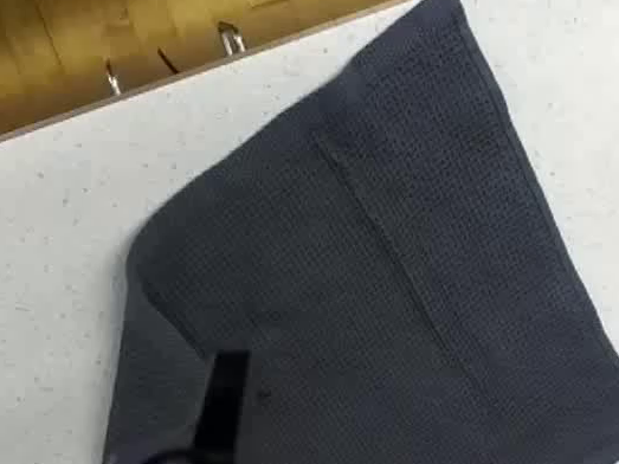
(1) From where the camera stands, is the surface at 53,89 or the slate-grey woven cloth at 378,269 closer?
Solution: the slate-grey woven cloth at 378,269
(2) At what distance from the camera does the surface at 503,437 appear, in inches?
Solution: ~22.5 in
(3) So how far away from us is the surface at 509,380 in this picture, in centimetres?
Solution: ~56.3 cm
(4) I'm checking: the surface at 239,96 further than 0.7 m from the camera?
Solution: no
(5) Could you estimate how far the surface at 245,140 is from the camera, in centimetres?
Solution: ~49.3 cm
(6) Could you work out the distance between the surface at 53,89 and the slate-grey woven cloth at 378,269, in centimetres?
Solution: ~90.1 cm
